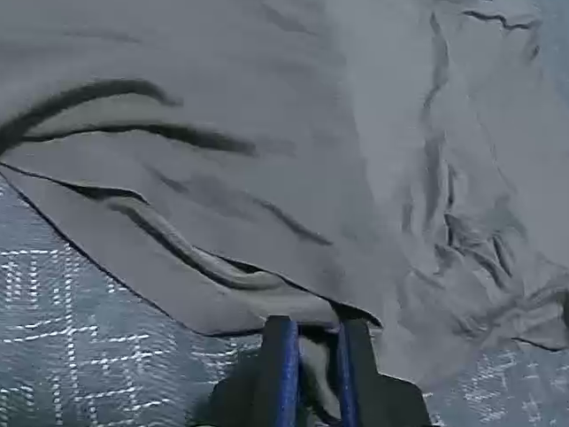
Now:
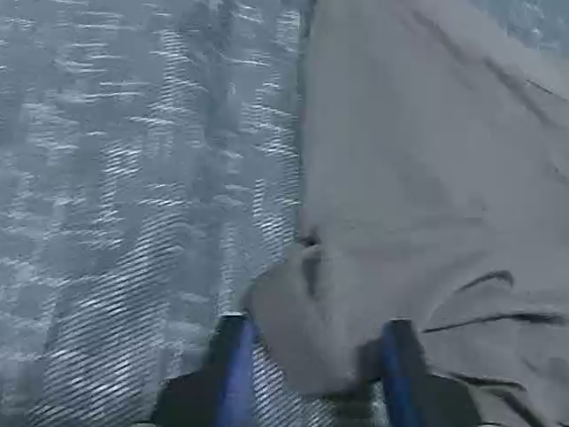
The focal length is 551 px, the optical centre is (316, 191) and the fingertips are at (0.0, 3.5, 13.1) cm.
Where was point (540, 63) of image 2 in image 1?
out of view
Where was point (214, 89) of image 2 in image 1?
out of view
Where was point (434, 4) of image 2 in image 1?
out of view
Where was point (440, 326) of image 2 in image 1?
[50, 135]
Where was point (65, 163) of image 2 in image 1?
out of view
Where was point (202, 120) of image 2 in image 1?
out of view
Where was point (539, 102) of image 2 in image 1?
out of view
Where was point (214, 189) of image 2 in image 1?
out of view
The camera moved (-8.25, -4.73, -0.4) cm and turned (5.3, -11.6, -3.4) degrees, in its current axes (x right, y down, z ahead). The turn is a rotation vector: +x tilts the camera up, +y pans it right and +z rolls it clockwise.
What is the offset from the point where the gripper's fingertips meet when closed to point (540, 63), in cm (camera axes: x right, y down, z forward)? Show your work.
Same point in image 1: out of view, so can't triangulate
Depth ≈ 26.8 cm
Right of the camera ≈ 11.8 cm
Down from the camera ≈ -6.7 cm
Offset = (right, down, depth) - fingertips = (11.8, -6.7, 26.8) - (0.0, 3.5, 13.1) = (11.8, -10.2, 13.7) cm
If I closed now, would that point be between the fingertips? no
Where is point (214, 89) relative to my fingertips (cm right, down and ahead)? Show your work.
Same point in image 1: out of view, so can't triangulate
Depth ≈ 17.1 cm
Right of the camera = (x - centre x) * depth / focal length = (214 - 316) * 17.1 / 551 = -3.2 cm
Down from the camera = (y - centre y) * depth / focal length = (89 - 191) * 17.1 / 551 = -3.2 cm
Offset = (right, down, depth) - fingertips = (-3.2, -3.2, 17.1) - (0.0, 3.5, 13.1) = (-3.2, -6.7, 4.0) cm
If I closed now, would that point be between the fingertips? no
